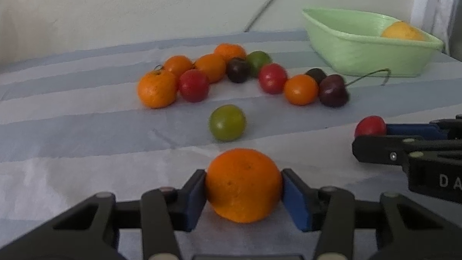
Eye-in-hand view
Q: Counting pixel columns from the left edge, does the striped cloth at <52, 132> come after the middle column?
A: no
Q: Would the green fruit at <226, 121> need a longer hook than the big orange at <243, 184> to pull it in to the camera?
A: yes
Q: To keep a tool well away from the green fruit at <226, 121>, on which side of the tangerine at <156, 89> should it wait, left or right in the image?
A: left
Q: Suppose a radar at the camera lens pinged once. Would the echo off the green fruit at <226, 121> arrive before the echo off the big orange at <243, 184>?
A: no
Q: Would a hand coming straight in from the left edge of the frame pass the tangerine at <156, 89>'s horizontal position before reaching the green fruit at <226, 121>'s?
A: yes
